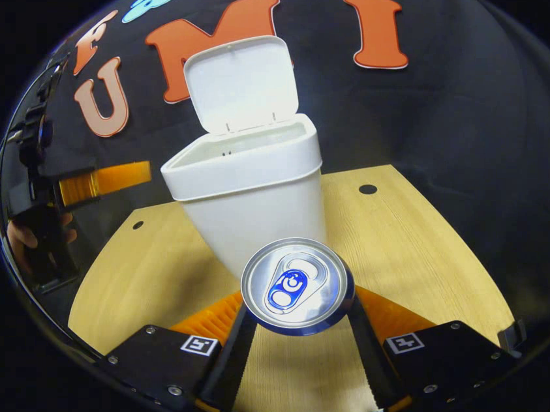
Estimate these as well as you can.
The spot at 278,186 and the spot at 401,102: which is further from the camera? the spot at 401,102
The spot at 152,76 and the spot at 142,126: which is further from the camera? the spot at 142,126
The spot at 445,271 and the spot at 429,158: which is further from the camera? the spot at 429,158
